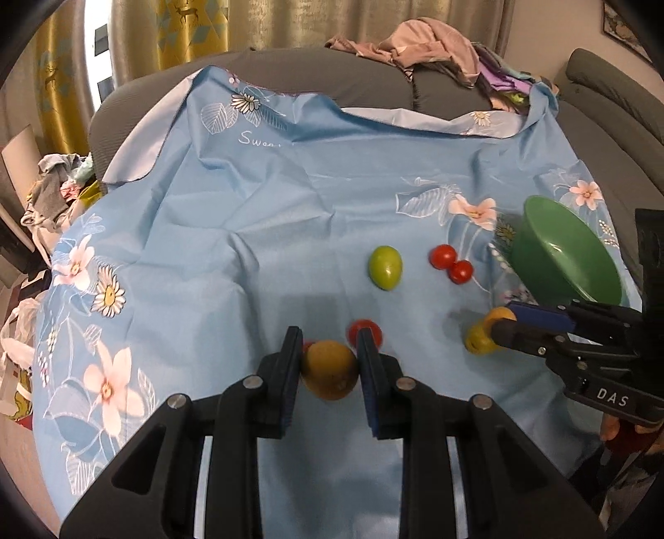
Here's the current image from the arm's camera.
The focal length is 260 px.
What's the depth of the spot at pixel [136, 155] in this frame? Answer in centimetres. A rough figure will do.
Roughly 35 cm.
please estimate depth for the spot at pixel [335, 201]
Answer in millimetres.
Roughly 295 mm from the viewpoint.
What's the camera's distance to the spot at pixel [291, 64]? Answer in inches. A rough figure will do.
15 in, roughly.
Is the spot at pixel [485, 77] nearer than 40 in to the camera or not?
Yes.
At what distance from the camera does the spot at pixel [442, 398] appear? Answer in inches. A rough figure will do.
I'd say 3 in.
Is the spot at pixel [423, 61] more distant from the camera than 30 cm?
Yes.
